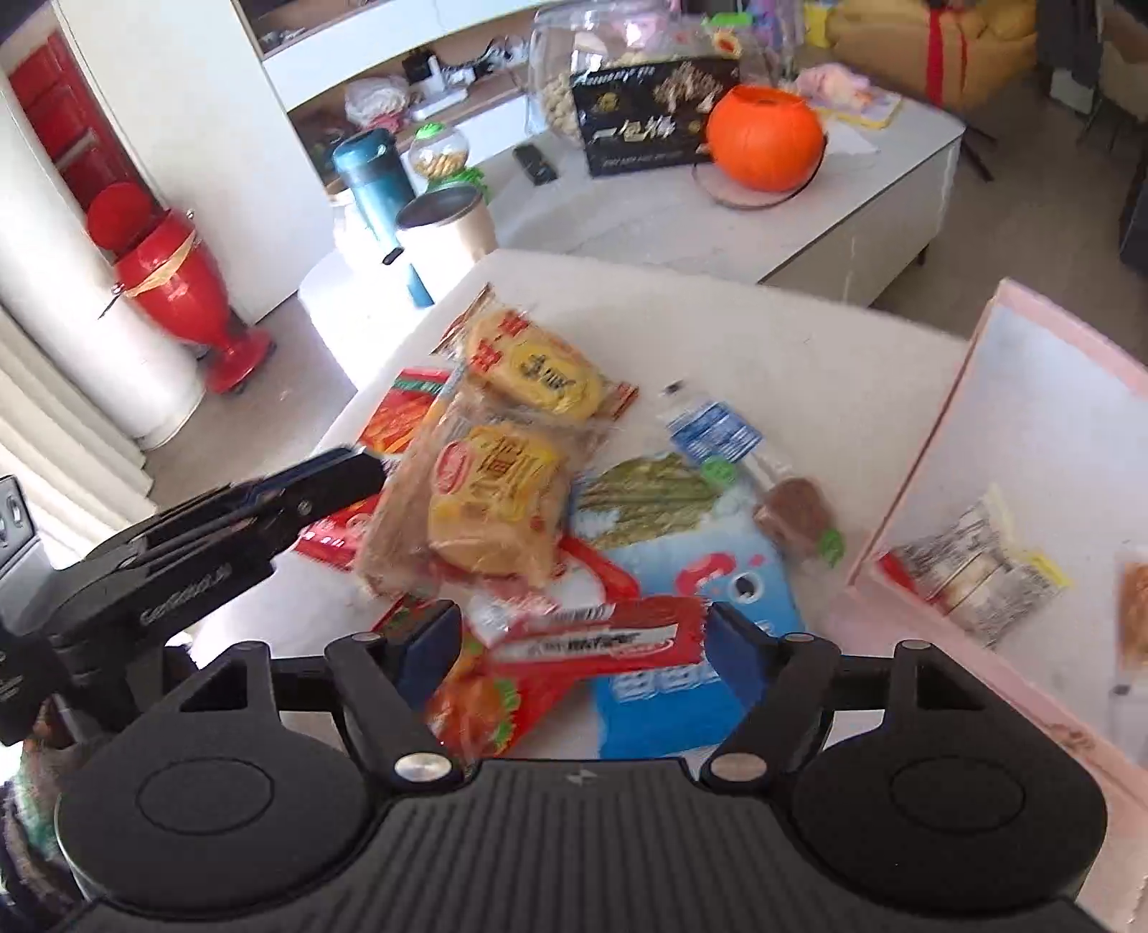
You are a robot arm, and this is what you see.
**Suppose the image is cut down the middle and the two halves trade places. Would the striped packet @ column 969, row 575 then sit in the right-hand half?**
no

**To keep a tool well away from the striped packet @ column 969, row 575, on which side of the red vase should it wait, right or left in the image?**
left

**Making a collage where they overlap and the real depth order is kept, which of the red vase or the red snack packet @ column 603, row 639 goes in front?**
the red snack packet

**A graduated filter darkens the photo progressively toward its top edge. Which of the red snack packet @ column 603, row 639 or the red vase gets darkened more?**
the red vase

